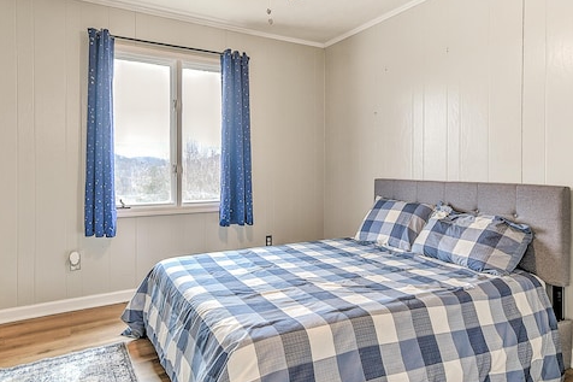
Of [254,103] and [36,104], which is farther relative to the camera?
[254,103]

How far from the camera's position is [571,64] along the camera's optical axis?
229 centimetres

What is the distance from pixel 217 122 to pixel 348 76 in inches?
56.9

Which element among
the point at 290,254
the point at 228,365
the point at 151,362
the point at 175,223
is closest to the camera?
the point at 228,365

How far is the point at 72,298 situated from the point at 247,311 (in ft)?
7.00

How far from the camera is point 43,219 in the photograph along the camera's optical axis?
2.93 meters

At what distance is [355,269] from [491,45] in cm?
181

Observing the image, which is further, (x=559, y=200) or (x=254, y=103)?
(x=254, y=103)

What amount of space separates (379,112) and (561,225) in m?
1.74

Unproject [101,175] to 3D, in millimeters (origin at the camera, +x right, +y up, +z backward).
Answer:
(-1485, 128, -2967)

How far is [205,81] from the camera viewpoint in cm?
361

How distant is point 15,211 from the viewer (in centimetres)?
281

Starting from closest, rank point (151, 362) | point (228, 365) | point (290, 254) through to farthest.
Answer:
point (228, 365)
point (151, 362)
point (290, 254)

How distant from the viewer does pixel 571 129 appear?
231cm

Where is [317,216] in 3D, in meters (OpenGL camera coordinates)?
(0.34, -0.28, -4.34)

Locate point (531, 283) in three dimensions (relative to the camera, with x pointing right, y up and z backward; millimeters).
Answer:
(1358, -509, -2233)

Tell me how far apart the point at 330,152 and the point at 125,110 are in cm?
217

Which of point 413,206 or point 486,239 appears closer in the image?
point 486,239

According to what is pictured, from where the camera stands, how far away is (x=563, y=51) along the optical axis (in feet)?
7.59

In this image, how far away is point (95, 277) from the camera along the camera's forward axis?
125 inches

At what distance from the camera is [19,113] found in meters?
2.77

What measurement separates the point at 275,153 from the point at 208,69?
1.09m

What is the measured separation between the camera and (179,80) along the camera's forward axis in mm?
3436
